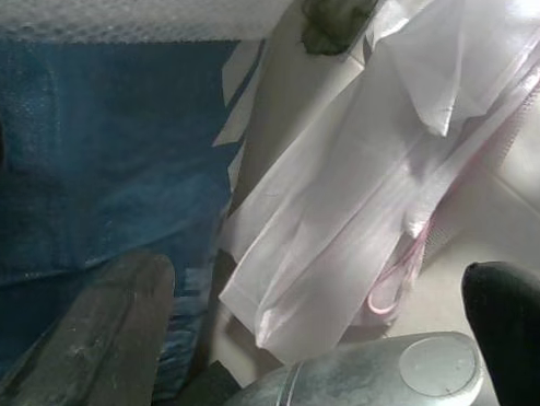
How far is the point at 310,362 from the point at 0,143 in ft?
0.961

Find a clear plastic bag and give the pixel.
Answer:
(387,182)

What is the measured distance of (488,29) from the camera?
15.35 inches

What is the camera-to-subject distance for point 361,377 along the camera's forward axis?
32.5 cm

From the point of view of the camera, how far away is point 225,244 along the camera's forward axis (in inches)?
24.57

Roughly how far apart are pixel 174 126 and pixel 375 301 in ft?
1.077

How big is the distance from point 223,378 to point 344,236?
0.400 m

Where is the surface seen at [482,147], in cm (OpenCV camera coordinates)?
(20.9, -5.5, 43.6)

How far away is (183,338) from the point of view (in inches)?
27.22

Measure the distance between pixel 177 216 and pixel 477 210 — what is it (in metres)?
0.334

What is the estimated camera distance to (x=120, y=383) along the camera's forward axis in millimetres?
69

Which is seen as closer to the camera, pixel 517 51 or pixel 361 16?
pixel 517 51

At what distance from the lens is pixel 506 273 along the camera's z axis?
0.087 metres

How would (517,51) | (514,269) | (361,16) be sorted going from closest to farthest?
1. (514,269)
2. (517,51)
3. (361,16)

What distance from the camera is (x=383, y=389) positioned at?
12.19 inches

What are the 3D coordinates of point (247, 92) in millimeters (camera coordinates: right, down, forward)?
(-25, -123, 507)

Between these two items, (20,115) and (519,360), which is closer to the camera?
(519,360)

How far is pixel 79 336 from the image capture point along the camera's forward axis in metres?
0.066
